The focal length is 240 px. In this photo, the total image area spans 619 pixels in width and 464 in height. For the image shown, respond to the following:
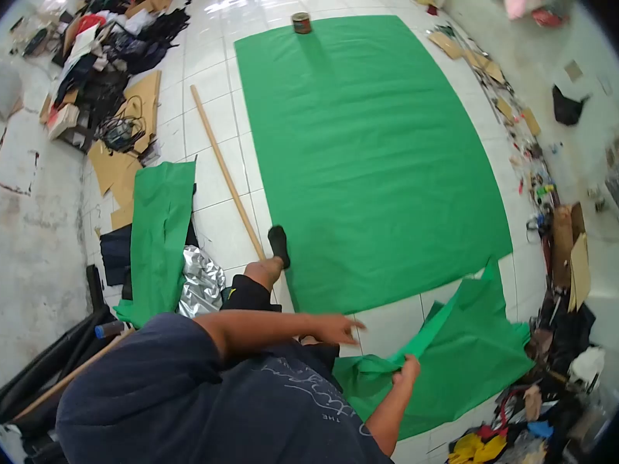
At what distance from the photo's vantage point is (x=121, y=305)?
3.594ft

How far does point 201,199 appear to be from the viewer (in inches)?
53.65

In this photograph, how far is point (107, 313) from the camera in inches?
51.40

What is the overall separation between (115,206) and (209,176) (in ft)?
2.920

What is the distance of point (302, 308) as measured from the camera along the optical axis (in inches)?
48.89

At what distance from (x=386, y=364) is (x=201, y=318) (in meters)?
0.497

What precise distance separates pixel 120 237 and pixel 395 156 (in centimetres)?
198.8

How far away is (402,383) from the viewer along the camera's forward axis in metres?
0.465

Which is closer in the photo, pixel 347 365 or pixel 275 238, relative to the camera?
pixel 347 365

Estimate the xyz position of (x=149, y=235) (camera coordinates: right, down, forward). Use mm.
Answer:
(-918, 16, 1147)

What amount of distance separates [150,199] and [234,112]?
77.9 cm

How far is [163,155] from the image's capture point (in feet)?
4.554

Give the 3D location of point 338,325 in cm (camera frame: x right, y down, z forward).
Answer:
(6.4, 20.1, 48.3)

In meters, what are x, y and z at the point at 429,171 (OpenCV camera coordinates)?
(0.716, -0.361, 1.258)

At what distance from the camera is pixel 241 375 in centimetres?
20.9

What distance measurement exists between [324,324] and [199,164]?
1338 millimetres

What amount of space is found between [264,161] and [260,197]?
21.3 centimetres

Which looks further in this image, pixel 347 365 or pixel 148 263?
pixel 148 263

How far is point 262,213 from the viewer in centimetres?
130.0

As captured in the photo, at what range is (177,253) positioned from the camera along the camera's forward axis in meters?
1.123
